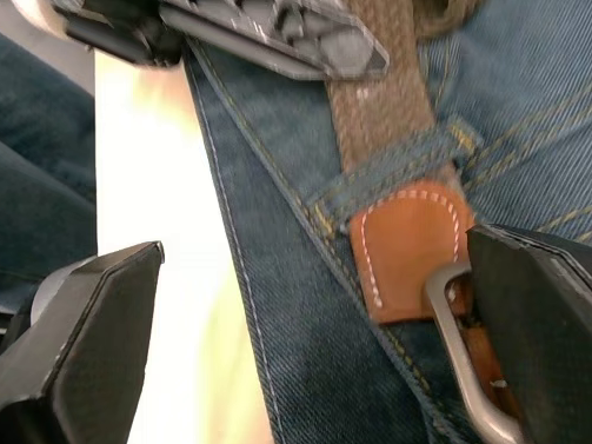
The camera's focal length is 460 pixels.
how far between the buckle at pixel 452,349 and the point at 539,340
I need it in centimetres.
2.2
the depth at the buckle at pixel 452,349? I need it in centimetres.
9.2
How far away does the point at 360,145 sit from the point where this was shot? I need it in centimetres.
13.2
distance from camera to the point at 340,331? I need it in centimetres.
11.8
The point at 539,340 is how far from the camera? I need it in centimetres.
7.2
I want to know how far the point at 589,60 is from the camera. I need it in centimetres.
12.6
Distance from the point at 299,170 to the point at 59,21? I need it in centimetres.
8.6
